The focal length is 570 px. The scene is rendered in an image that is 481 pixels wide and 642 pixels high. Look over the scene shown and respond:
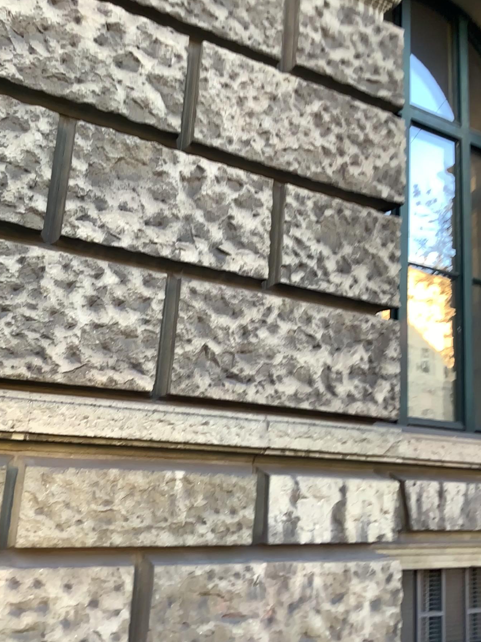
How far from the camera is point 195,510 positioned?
2036mm

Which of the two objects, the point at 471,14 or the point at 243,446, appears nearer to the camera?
the point at 243,446

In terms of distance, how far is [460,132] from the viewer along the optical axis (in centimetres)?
393

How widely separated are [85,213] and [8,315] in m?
0.45

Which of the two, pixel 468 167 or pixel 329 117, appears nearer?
pixel 329 117

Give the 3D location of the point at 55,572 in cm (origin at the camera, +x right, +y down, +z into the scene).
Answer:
(-58, 78, 179)

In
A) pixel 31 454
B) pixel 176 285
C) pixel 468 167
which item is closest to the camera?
pixel 31 454

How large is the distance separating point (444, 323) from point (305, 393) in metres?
1.73

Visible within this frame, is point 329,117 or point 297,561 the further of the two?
point 329,117

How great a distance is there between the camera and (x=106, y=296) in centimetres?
200

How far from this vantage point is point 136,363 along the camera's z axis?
2015 mm

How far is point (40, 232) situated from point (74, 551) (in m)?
1.06

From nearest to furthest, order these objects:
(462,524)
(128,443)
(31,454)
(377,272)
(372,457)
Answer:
(31,454) → (128,443) → (372,457) → (377,272) → (462,524)

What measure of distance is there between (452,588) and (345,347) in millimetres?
1711

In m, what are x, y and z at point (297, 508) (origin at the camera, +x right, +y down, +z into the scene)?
(0.22, 0.73, 2.22)

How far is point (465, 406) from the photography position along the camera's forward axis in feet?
11.6

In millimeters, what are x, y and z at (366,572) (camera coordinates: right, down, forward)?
(509, 1013, 2311)

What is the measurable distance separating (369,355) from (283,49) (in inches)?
56.8

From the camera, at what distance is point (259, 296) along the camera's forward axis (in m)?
2.31

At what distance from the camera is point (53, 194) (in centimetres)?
197

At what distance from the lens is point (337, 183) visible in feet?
8.45

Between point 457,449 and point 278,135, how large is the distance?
183cm

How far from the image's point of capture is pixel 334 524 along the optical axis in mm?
2287
